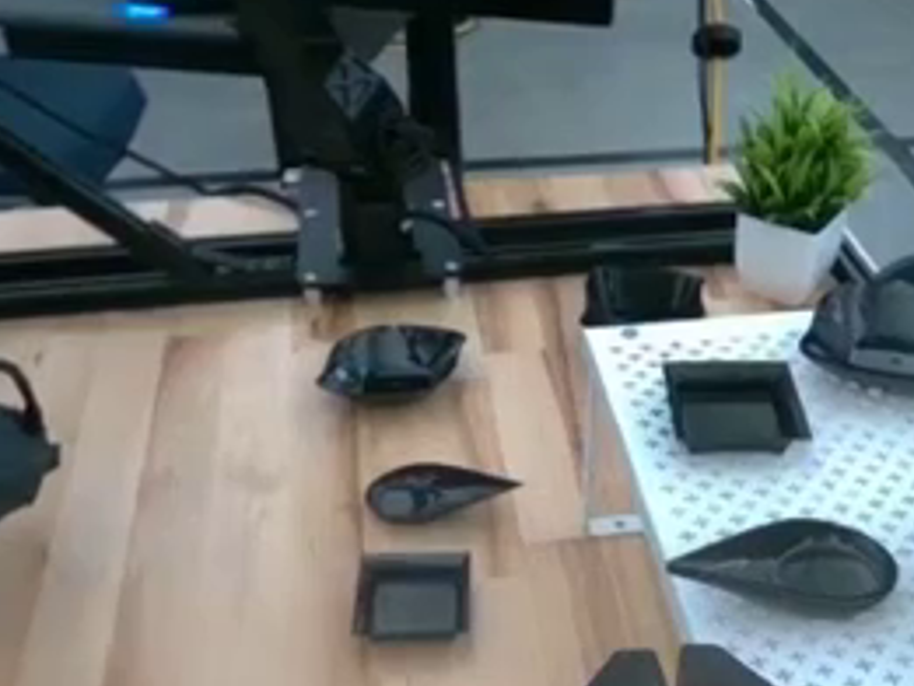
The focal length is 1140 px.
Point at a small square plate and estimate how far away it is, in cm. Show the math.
Position in the image: (414, 586)
Endpoints: (358, 596), (467, 596)
Size in the image = 467 - 358 = 109 px
True size ≈ 6.0 cm
Distance = focal length * true size / size in the image = 1140 * 6.0 / 109 = 62.8 cm
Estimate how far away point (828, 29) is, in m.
3.906
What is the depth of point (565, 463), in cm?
73.4
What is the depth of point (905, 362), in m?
0.551
